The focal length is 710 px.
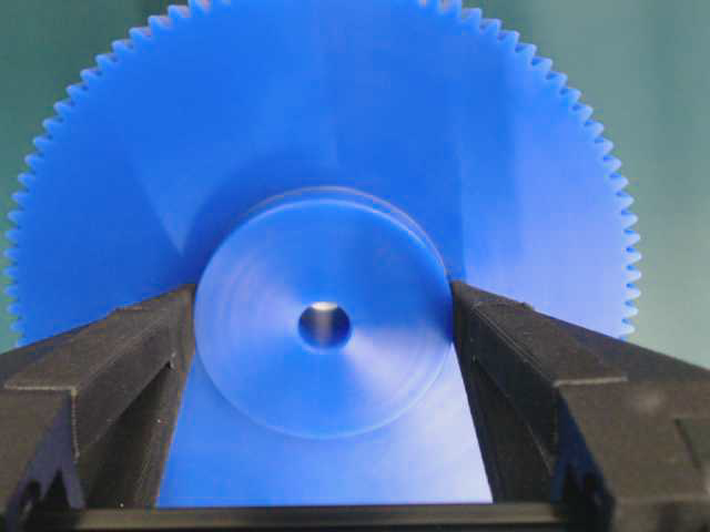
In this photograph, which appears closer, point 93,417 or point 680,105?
point 93,417

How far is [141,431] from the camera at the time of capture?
0.435 ft

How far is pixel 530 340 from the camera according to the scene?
11.6cm

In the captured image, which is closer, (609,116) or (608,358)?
(608,358)

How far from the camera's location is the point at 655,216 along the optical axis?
0.309m

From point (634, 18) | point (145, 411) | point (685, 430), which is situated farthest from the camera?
point (634, 18)

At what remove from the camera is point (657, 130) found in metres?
0.300

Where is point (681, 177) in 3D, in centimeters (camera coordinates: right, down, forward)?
(14.8, -3.6, 30.5)

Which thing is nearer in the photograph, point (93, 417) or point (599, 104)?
point (93, 417)

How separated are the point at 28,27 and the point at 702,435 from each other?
309 millimetres

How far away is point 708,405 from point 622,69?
0.777 feet

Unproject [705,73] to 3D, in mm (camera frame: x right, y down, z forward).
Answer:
(152, -79, 293)

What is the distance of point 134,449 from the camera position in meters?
0.130

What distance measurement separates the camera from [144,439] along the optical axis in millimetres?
131

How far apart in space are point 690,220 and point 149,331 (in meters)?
0.263

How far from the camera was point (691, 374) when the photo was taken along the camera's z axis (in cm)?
9.9

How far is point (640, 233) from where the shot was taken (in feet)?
1.014

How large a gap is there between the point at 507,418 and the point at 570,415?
3.9 centimetres

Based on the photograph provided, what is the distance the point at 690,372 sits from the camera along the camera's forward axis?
9.9cm

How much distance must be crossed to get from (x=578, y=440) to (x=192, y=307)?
0.090 meters

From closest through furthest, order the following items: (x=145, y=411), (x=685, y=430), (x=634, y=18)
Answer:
(x=685, y=430)
(x=145, y=411)
(x=634, y=18)

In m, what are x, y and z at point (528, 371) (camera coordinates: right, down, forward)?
(0.029, 0.017, 0.110)

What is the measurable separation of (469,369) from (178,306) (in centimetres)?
6.2
